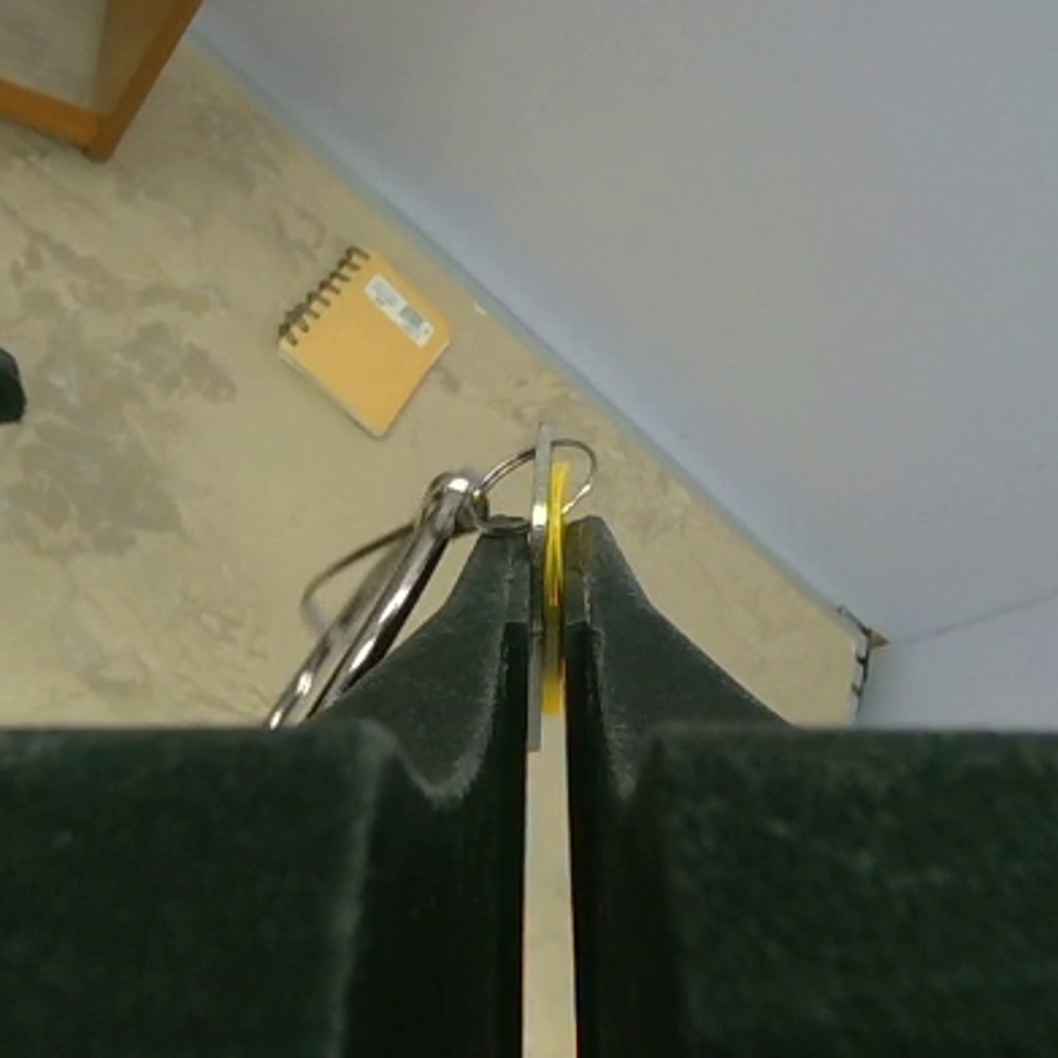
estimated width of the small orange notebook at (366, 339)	84 millimeters
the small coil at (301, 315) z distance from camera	619 millimeters
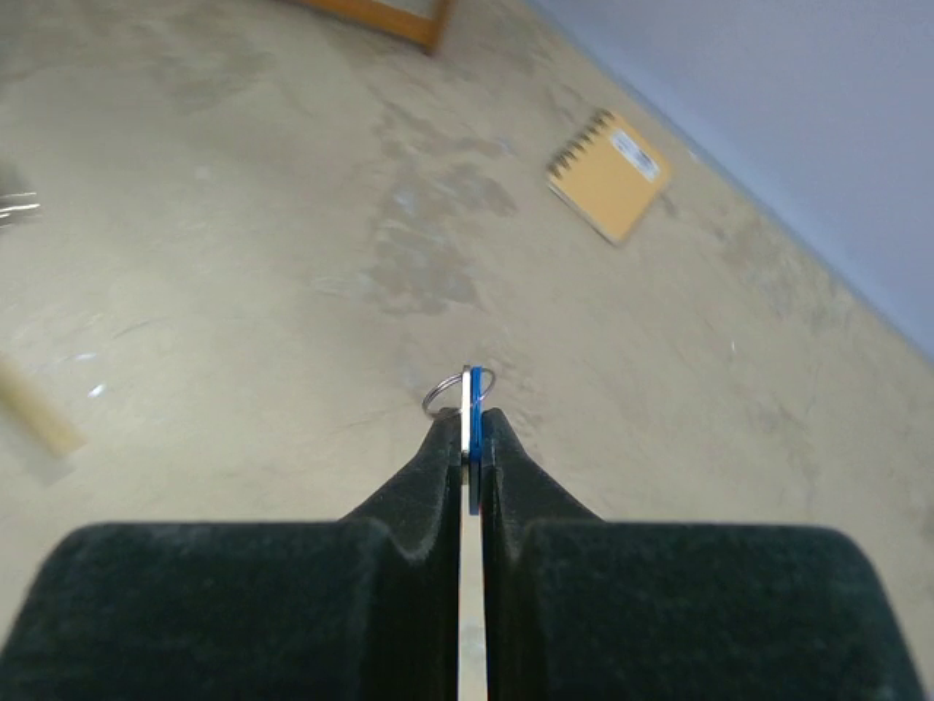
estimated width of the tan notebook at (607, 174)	85 millimeters
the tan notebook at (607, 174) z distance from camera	480 millimeters
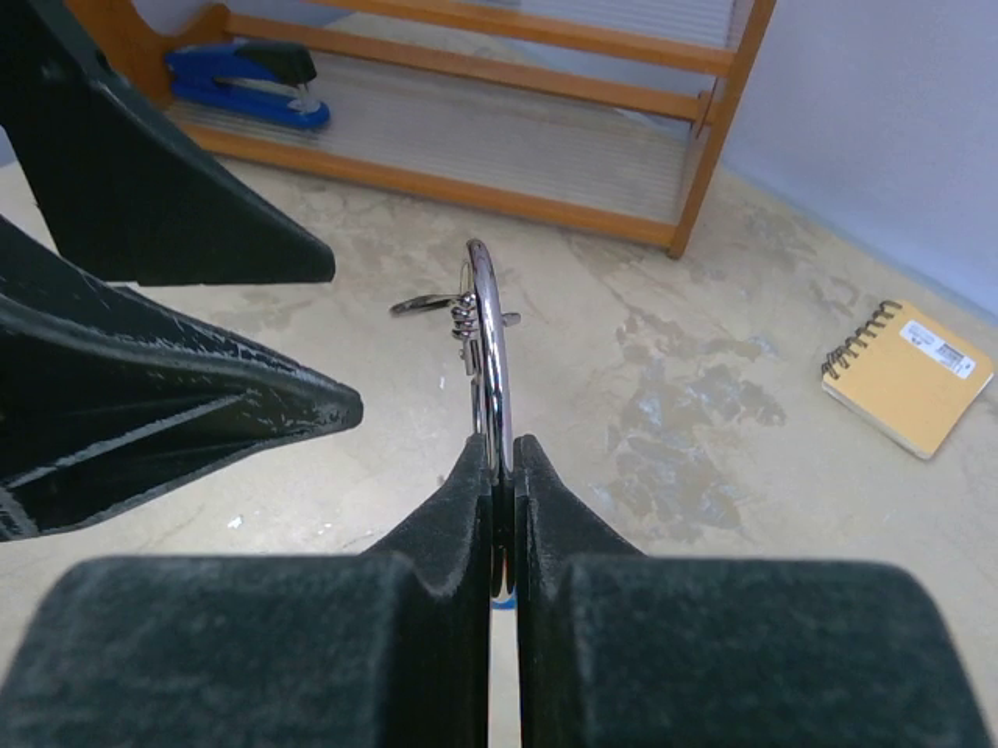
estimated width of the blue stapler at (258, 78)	63 millimeters
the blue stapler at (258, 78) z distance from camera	520 millimeters
